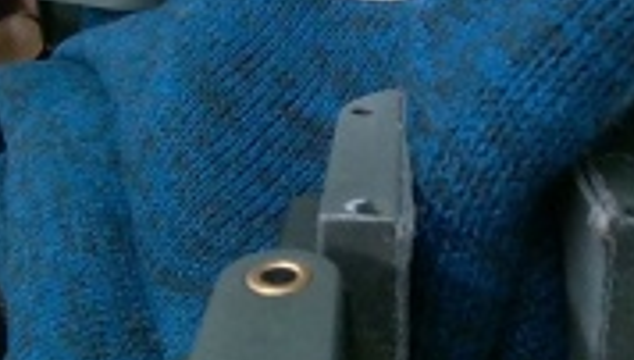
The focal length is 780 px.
Which would the camera see as farther away: the dark blue knitted wool hat at <496, 44> or the spot at pixel <40, 215>?
A. the spot at pixel <40, 215>
B. the dark blue knitted wool hat at <496, 44>
A

Which is closest to the camera between the spot at pixel <347, 301> and the spot at pixel <283, 180>?
A. the spot at pixel <283, 180>
B. the spot at pixel <347, 301>
B

How far is the spot at pixel <500, 351> from where the picture was taken?
A. 60 mm
B. 89 mm
B

Answer this for the image: the spot at pixel <464, 286> closer to the camera than the spot at pixel <80, 226>?
A. No
B. Yes
B

the depth at the spot at pixel <471, 172>?
A. 83 mm
B. 14 mm
C. 46 mm
D. 26 mm
A

What is the true 3D distance from the spot at pixel <283, 180> to the dark blue knitted wool hat at <496, 44>?
A. 119 mm
B. 58 mm
B

